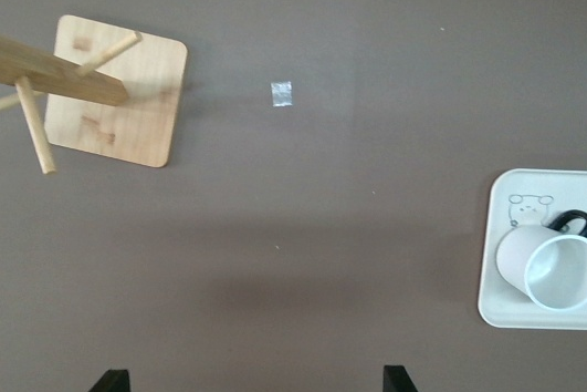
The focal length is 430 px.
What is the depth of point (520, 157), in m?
0.56
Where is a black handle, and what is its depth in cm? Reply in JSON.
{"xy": [566, 216], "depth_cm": 55.7}
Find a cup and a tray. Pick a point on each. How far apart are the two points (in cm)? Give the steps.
Cup: pixel (554, 266), depth: about 58.4 cm
Tray: pixel (527, 196), depth: about 56.8 cm
Offset in the image plane: about 10.6 cm
Depth offset = 58.4 - 56.8 = 1.6 cm
Distance = sqrt(offset in the image plane^2 + depth offset^2) = sqrt(10.6^2 + 1.6^2) = 10.7 cm
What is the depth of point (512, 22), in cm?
53.1
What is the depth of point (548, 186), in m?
0.56
